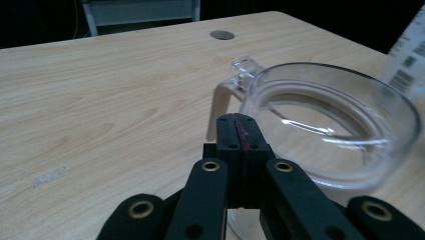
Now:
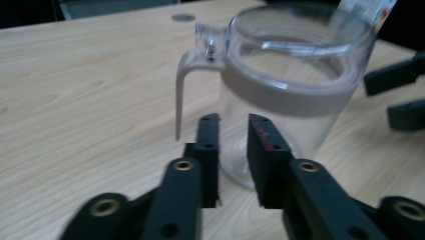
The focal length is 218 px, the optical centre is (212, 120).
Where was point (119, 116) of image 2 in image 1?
[181, 153]
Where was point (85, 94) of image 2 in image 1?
[141, 124]
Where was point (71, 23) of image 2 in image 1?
[112, 37]
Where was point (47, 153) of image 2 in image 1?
[116, 196]
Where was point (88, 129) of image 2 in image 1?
[152, 168]
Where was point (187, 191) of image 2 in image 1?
on the gripper
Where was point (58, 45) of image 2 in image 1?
[104, 63]
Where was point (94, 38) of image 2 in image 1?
[138, 56]
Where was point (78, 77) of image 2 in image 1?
[131, 103]
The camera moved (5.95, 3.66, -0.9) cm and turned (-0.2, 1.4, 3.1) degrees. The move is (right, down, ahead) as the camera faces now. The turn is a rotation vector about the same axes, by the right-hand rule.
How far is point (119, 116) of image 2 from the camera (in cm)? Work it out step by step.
Match in image 1: (181, 153)
Lens distortion: small
Corrected for the turn = (181, 153) rotated by (0.2, -1.4, -3.1) degrees = (177, 154)
Shift in x = 177 - 119 = 58 px
Pixels from centre = 177 - 212 = -35 px
Depth = (focal length · move right - pixels from centre · move ahead) / shift = (218 · 5.95 - (-35) · (-0.9)) / 58 = (1297.1 - 31.5) / 58 = 1265.6 / 58 = 21.8 cm
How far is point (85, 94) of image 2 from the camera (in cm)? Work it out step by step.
Match in image 1: (141, 124)
Lens distortion: small
Corrected for the turn = (141, 124) rotated by (0.2, -1.4, -3.1) degrees = (135, 127)
Shift in x = 135 - 85 = 50 px
Pixels from centre = 135 - 212 = -77 px
Depth = (focal length · move right - pixels from centre · move ahead) / shift = (218 · 5.95 - (-77) · (-0.9)) / 50 = (1297.1 - 69.3) / 50 = 1227.8 / 50 = 24.6 cm
